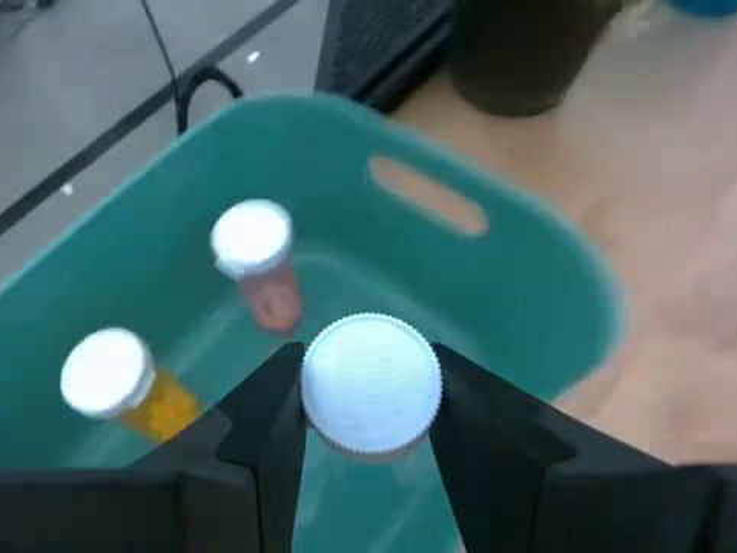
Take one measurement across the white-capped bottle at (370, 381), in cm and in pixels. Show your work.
Physical span ≈ 2.5 cm
Opposite edges: (370, 314), (370, 458)
Span in pixels = 458 − 314 = 144 px
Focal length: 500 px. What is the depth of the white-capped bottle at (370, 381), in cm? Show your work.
Distance = focal length × physical span / span in pixels = 500 × 2.5 / 144 = 8.7 cm
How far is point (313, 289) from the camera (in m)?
0.224
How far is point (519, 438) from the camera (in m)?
0.065
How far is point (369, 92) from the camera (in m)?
0.263
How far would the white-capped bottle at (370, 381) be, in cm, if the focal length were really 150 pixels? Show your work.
Distance = focal length × physical span / span in pixels = 150 × 2.5 / 144 = 2.6 cm
